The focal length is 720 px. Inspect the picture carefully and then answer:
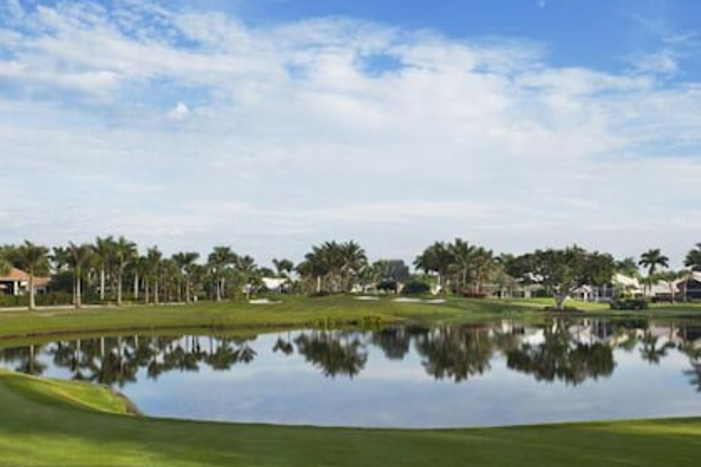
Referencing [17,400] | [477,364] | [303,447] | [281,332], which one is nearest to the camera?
[303,447]

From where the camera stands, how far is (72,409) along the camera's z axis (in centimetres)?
2123

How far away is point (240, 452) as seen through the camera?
13.2 meters

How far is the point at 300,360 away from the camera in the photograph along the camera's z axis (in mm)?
53316

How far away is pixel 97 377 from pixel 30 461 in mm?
32772

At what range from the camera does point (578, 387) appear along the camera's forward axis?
39138 millimetres

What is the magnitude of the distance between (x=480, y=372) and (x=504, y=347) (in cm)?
1810

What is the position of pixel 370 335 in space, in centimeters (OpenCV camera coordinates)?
(220, 1086, 7663)

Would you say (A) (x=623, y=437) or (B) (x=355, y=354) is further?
(B) (x=355, y=354)

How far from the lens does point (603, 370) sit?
46.8 meters

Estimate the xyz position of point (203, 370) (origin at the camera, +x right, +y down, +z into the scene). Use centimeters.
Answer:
(-946, 890, 4744)

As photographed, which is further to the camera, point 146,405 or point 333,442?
point 146,405

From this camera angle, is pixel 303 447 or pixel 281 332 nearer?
pixel 303 447

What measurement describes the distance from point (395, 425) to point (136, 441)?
15.0m

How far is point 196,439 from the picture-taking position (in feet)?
48.3

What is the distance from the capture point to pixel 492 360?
5302cm

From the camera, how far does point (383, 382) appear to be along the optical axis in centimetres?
4151

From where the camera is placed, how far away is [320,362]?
171 ft

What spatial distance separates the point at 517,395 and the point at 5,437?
26151 millimetres

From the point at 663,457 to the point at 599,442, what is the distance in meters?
1.87

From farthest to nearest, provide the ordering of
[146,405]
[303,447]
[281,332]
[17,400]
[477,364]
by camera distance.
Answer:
1. [281,332]
2. [477,364]
3. [146,405]
4. [17,400]
5. [303,447]

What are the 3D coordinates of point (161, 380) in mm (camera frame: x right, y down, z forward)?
(-10902, 8559, 42687)

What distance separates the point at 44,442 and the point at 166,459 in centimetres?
343
